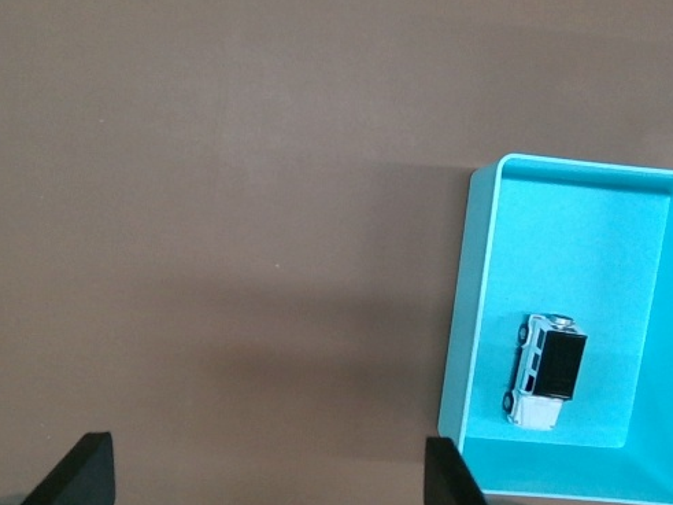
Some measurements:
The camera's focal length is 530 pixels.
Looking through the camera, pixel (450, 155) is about 570 millimeters away.
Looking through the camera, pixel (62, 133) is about 535 millimeters away.
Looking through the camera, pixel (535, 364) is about 555 millimeters away.
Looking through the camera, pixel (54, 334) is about 556 millimeters away.
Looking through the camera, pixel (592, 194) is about 586 millimeters away.
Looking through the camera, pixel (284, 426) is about 587 millimeters away.
